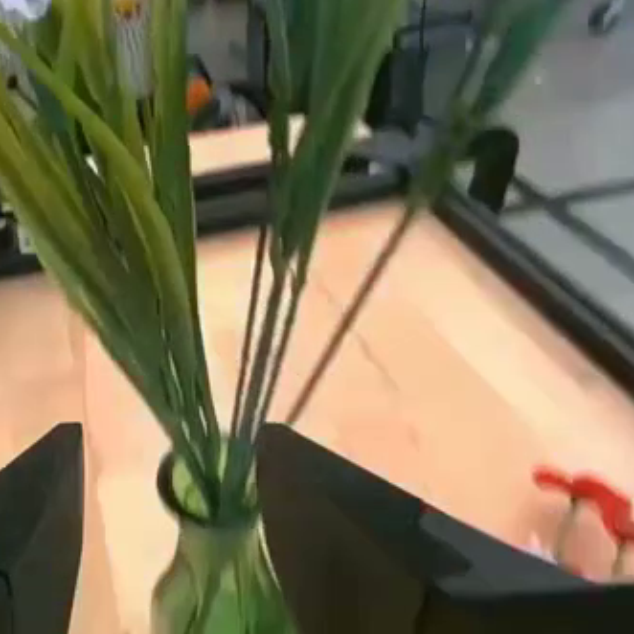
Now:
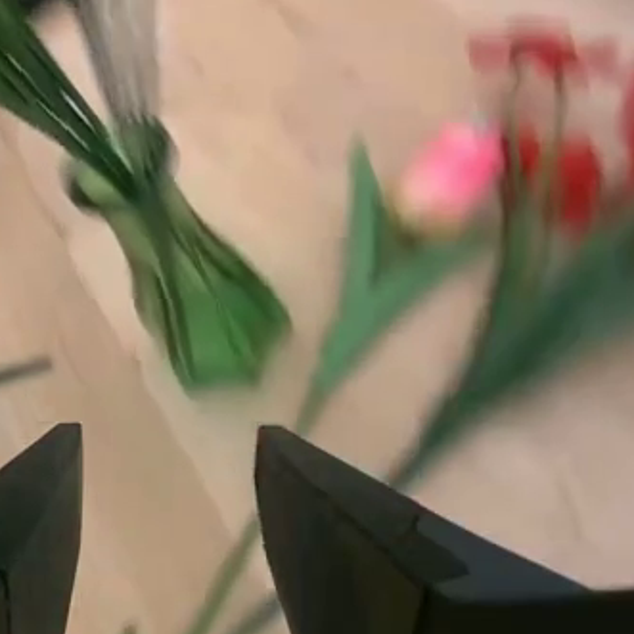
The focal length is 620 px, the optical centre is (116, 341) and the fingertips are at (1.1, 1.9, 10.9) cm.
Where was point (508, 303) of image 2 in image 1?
out of view
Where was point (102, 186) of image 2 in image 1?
[192, 491]
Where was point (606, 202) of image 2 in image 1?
out of view
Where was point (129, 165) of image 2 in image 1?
[222, 480]
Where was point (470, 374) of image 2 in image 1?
out of view
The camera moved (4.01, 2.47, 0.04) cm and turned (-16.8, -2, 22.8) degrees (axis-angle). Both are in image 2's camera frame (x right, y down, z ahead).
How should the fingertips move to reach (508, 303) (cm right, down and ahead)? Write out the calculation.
Match in image 1: out of view, so can't triangulate
Estimated depth ≈ 24.8 cm
Right of the camera = (x − centre x) × depth ÷ focal length = (508 − 116) × 24.8 ÷ 620 = 15.7 cm
Down from the camera = (y − centre y) × depth ÷ focal length = (303 − 341) × 24.8 ÷ 620 = -1.5 cm
From the fingertips = (right, down, depth) − fingertips = (15.7, -1.5, 24.8) − (1.1, 1.9, 10.9) = (14.6, -3.4, 13.9) cm
Between the fingers? no
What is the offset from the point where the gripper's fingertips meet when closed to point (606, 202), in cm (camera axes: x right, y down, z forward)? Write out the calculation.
Match in image 1: out of view, so can't triangulate
Estimated depth ≈ 23.5 cm
Right of the camera ≈ 18.8 cm
Down from the camera ≈ -5.4 cm
From the fingertips = (right, down, depth) − fingertips = (18.8, -5.4, 23.5) − (1.1, 1.9, 10.9) = (17.7, -7.3, 12.6) cm
Between the fingers? no
